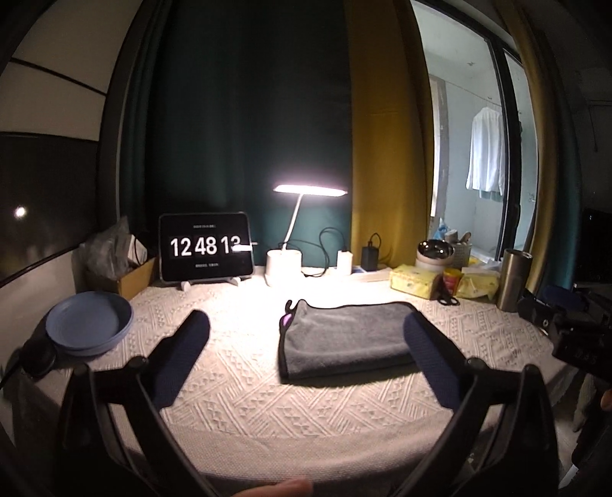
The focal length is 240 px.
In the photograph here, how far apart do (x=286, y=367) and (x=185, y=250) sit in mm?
405

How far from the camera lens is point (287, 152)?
601 millimetres

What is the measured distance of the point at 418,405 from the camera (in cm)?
23.1

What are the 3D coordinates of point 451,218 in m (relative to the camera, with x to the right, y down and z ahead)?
(1.663, -0.330, 2.260)

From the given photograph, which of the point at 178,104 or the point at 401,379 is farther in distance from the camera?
the point at 178,104

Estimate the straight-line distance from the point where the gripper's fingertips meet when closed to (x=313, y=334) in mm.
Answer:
281

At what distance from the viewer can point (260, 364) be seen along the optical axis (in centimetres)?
31.6

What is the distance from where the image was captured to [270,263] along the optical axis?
2.044 feet

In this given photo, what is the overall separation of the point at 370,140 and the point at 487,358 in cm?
62.9

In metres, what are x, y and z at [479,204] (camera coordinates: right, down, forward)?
(2.017, -0.494, 2.108)

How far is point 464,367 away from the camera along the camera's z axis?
0.192ft

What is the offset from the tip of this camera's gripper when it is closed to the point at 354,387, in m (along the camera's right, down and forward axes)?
(0.069, 0.158, 0.146)

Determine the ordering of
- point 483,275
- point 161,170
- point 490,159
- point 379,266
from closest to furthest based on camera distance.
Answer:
point 483,275 → point 161,170 → point 379,266 → point 490,159

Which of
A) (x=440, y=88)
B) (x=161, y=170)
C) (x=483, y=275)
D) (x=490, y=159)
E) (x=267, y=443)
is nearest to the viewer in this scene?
(x=267, y=443)

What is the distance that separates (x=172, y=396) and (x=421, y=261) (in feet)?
2.233

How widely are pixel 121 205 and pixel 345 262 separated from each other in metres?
0.655

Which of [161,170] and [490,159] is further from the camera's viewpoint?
[490,159]

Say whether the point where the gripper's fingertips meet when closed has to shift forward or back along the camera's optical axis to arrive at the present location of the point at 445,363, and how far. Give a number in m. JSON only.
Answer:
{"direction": "back", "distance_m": 0.066}

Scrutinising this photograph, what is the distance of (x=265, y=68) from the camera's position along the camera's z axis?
0.516 meters

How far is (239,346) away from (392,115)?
694mm

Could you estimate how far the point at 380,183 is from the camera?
0.658 m

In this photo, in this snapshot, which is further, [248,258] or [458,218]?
[458,218]

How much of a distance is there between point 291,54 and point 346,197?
465mm

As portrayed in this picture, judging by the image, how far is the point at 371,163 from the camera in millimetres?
645

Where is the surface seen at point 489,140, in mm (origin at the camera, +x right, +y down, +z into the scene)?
(1581, -916, 1374)

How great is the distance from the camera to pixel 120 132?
1.466 ft

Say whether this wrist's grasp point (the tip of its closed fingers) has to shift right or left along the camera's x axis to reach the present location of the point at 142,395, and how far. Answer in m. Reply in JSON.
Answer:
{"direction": "left", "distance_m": 0.050}
